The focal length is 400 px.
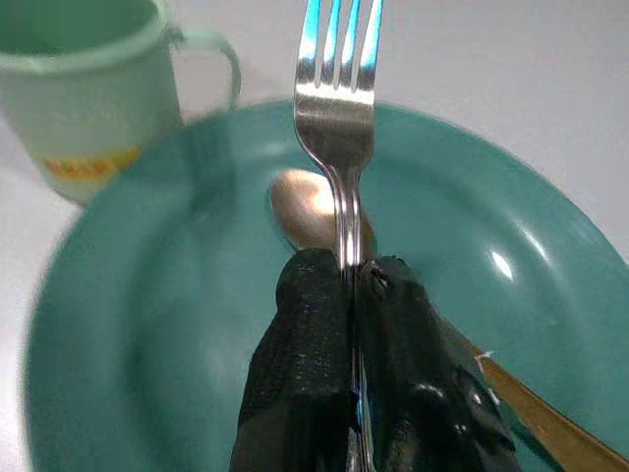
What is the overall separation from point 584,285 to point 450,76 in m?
0.193

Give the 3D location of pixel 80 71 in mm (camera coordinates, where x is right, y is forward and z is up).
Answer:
(-84, 141, 58)

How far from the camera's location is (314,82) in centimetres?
12.2

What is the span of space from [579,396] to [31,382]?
19.8 cm

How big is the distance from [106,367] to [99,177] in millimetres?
84

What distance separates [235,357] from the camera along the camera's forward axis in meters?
0.160

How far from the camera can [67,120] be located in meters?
0.154

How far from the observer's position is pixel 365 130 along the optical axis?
119mm

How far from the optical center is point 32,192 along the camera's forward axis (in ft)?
0.651

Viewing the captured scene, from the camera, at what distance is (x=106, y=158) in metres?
0.172

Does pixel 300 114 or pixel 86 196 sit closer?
pixel 300 114

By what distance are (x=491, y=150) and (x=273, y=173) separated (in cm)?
11.4

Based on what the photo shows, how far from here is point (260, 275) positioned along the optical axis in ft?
0.588

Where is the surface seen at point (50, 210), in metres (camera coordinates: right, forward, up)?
(-0.129, 0.192, 0.012)

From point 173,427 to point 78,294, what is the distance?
0.061m

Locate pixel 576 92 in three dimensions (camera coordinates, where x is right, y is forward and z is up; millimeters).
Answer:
(203, 311, 112)

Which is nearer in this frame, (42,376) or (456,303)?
(42,376)

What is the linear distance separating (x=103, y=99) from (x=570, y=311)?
21.4 cm

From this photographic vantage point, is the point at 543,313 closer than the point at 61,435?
No

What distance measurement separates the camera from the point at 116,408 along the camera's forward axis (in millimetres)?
136

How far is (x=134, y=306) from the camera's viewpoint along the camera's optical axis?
15.9cm
